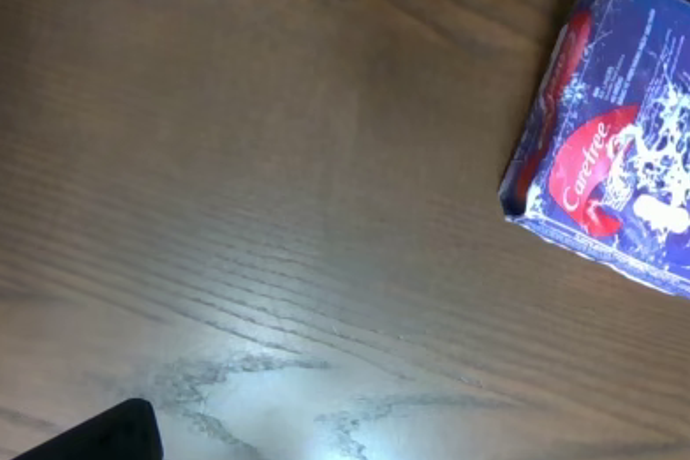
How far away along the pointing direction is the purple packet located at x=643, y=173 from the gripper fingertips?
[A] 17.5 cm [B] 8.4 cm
A
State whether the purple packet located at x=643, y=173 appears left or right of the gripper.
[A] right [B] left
A
